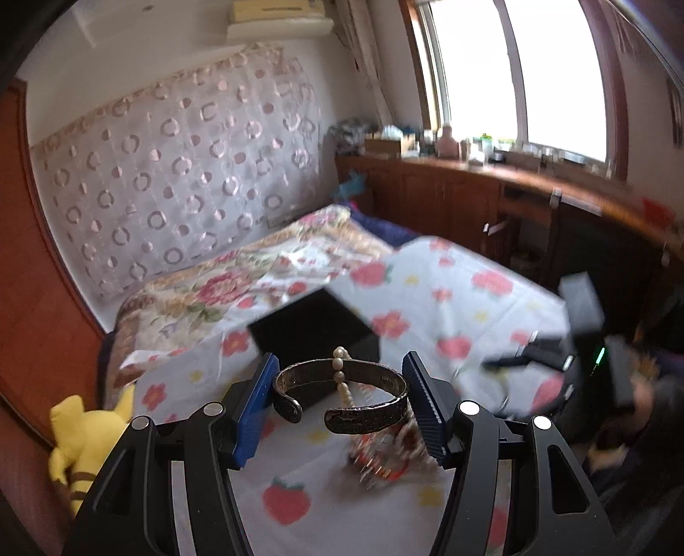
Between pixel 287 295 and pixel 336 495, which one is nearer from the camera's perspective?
pixel 336 495

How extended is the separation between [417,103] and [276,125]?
1120 mm

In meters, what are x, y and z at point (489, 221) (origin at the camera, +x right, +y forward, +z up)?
(0.821, 1.263, 0.387)

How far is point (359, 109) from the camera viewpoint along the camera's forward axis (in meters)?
2.022

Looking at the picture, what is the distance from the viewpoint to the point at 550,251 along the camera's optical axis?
66.8 cm

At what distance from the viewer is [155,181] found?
142.5 centimetres

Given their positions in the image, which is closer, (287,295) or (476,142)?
(287,295)

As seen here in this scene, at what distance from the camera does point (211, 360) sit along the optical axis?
369 mm

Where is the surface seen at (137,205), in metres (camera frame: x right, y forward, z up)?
(-1.483, 1.409, 0.624)

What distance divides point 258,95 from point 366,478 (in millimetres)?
2247

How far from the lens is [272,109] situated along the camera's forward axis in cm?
165.2

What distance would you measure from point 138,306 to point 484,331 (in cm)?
133.9

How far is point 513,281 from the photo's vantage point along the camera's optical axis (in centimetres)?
40.2

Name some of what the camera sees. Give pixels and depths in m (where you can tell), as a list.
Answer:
- engraved silver cuff (363, 421): 0.086 m
- yellow plush toy (85, 436)

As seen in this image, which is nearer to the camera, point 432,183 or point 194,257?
point 432,183

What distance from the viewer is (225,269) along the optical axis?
1.203 m

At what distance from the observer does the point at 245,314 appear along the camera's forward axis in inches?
34.87

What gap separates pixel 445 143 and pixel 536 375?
5.480 feet
